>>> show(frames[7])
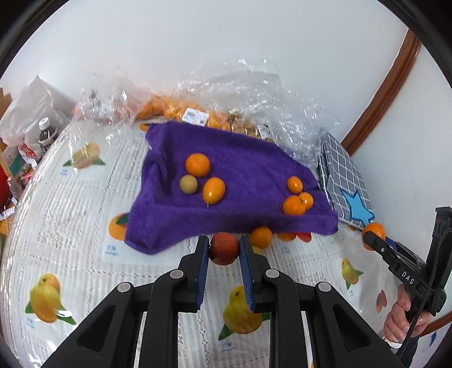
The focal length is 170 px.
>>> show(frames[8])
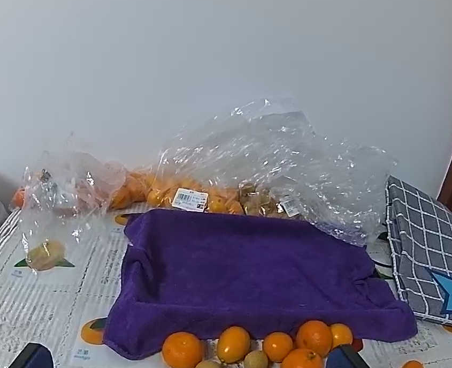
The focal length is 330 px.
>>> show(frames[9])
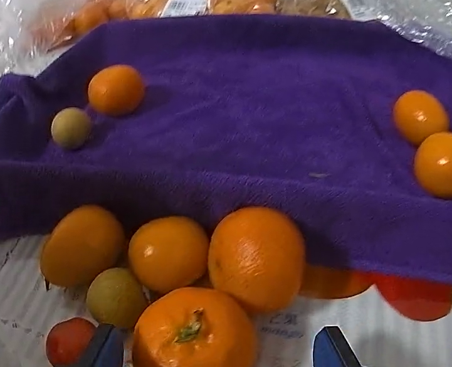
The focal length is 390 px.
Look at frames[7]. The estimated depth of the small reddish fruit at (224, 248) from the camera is 0.111 m.
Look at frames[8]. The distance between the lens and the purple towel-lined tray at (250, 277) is 0.424 m.
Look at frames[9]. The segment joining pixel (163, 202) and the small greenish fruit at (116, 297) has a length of 0.045 m.
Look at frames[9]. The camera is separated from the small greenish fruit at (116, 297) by 0.142 m.
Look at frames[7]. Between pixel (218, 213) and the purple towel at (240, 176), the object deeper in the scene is the purple towel at (240, 176).
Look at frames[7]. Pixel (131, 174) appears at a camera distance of 0.247 m.
